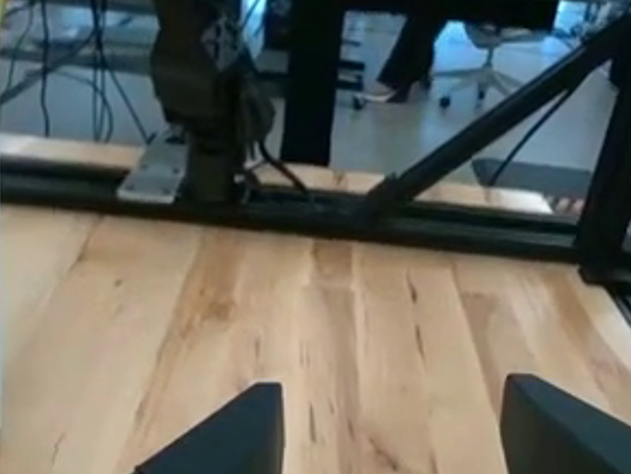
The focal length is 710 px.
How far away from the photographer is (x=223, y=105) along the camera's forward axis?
604 millimetres

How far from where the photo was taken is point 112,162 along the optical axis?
2.390 ft

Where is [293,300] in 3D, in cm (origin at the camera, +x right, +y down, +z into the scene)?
(-1.7, 5.0, 55.7)

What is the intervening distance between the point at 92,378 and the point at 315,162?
0.718m

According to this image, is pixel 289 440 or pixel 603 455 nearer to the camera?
pixel 603 455

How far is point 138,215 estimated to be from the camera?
658 mm

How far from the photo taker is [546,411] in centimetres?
8.7

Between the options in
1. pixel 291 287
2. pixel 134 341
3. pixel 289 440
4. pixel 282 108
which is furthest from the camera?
pixel 282 108

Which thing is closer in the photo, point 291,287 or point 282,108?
point 291,287

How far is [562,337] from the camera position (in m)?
0.547

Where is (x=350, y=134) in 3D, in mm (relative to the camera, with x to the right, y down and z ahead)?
(150, -430, 3035)

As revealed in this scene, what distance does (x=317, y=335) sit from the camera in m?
0.516

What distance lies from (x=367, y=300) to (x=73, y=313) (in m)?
0.224

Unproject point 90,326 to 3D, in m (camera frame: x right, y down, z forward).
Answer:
(-0.156, 0.063, 0.494)

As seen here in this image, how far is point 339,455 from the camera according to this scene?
40.5cm

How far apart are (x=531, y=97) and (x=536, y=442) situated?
0.568 meters

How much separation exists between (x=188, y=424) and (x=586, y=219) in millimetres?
423

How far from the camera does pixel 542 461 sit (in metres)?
0.088

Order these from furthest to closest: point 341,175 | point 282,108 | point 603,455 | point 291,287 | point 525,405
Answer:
point 282,108 → point 341,175 → point 291,287 → point 525,405 → point 603,455

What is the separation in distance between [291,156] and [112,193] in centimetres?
48.7

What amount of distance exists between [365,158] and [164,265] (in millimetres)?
2241

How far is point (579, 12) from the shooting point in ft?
3.432

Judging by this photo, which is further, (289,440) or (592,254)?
(592,254)
